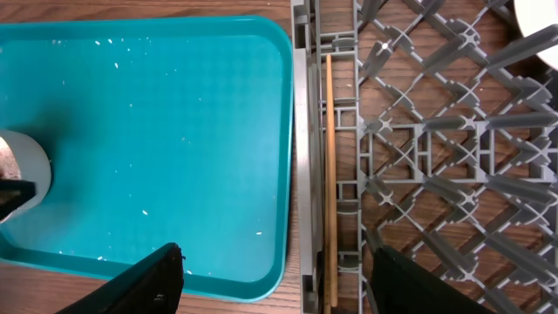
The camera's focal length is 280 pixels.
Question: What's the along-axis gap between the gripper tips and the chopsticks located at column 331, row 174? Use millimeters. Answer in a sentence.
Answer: To be level with the chopsticks located at column 331, row 174, the gripper must still advance 161 mm.

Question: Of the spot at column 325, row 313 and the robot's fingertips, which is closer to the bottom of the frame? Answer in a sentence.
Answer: The spot at column 325, row 313 is closer to the bottom edge than the robot's fingertips.

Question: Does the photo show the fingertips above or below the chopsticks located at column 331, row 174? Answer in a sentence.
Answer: In the photo, the fingertips are below the chopsticks located at column 331, row 174.

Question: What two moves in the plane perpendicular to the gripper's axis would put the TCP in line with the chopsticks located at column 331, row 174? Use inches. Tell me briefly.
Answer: The gripper should go 2.0 in right and 2.1 in down.

